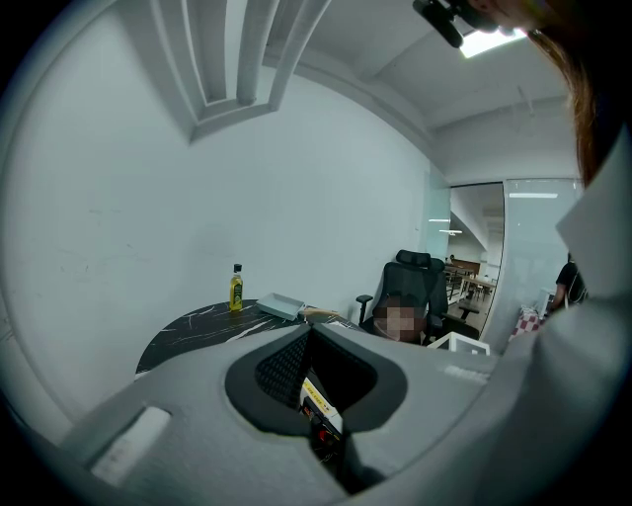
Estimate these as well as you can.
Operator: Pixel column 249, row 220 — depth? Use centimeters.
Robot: About 92.1 cm.
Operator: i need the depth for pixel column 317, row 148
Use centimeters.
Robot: It's roughly 104.4 cm from the lens.
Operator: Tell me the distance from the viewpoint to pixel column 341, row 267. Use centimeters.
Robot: The camera is 124.4 cm from pixel column 341, row 267.
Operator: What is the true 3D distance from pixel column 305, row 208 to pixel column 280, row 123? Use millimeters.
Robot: I'd say 692 mm.
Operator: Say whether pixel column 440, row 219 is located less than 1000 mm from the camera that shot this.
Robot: No
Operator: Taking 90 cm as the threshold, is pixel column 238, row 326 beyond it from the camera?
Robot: No
